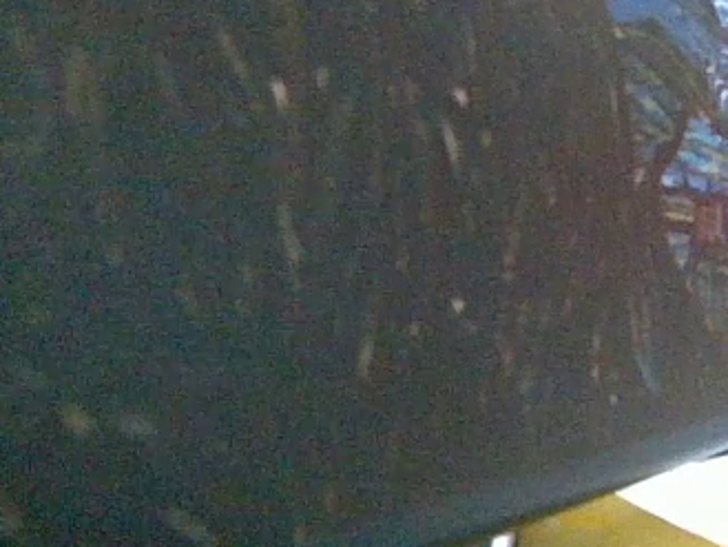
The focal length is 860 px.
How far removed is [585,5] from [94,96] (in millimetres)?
38

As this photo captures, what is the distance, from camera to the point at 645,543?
0.075 metres

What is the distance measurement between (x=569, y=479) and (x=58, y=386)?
3.4 centimetres

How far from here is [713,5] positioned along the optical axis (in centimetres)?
7.6

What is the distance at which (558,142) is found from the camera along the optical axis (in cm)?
5.9

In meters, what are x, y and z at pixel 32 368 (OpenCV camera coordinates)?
(-0.015, 0.004, 0.040)

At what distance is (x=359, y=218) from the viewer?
0.049 meters

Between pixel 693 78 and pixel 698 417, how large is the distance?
2.9 centimetres

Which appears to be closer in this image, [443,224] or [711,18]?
[443,224]

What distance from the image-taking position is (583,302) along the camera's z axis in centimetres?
6.0

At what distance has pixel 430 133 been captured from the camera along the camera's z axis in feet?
0.171

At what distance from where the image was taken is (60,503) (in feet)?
0.134

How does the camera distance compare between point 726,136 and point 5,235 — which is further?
point 726,136

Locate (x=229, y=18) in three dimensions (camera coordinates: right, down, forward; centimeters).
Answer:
(-0.7, -1.3, 4.5)

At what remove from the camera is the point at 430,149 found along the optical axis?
0.171 feet

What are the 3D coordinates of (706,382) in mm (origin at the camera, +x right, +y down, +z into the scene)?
(28, 9, 69)

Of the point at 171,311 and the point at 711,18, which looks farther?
the point at 711,18

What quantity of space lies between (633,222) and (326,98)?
0.028m

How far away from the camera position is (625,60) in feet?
0.214
